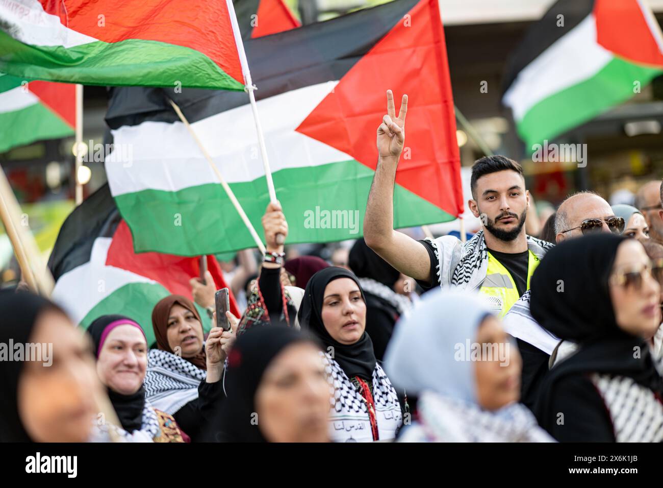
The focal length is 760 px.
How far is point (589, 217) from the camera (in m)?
3.844
